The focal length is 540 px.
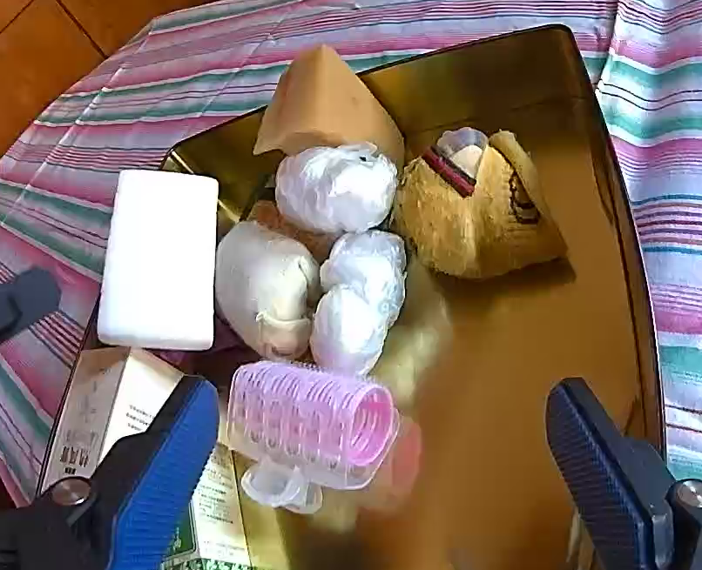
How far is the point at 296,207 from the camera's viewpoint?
0.253 metres

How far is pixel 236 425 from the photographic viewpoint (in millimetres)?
222

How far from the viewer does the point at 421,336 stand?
0.810 feet

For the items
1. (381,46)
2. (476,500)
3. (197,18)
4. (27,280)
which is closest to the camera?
(27,280)

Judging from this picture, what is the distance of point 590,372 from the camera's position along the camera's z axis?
200 mm

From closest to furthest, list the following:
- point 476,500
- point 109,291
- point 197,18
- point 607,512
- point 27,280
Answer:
point 607,512, point 27,280, point 476,500, point 109,291, point 197,18

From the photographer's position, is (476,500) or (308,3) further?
(308,3)

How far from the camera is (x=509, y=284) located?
239 millimetres

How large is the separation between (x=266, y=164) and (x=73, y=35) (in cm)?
80.3

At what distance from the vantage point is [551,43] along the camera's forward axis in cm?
24.2

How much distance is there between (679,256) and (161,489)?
21.7cm

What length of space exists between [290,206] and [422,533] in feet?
0.525

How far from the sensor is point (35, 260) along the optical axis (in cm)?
50.3

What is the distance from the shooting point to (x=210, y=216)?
278mm

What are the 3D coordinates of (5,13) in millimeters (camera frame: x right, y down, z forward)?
(-640, -473, 735)

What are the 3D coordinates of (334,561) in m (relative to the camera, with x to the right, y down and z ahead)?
(-0.008, 0.118, 0.208)

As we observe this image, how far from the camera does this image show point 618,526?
3.01 inches

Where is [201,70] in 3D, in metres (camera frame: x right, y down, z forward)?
(-0.169, -0.235, 0.546)

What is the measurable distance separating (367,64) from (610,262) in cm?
25.9

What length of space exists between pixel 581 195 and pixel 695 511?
203mm

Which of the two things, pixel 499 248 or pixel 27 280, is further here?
pixel 499 248

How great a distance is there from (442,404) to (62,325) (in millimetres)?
333

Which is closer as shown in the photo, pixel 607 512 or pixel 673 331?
pixel 607 512
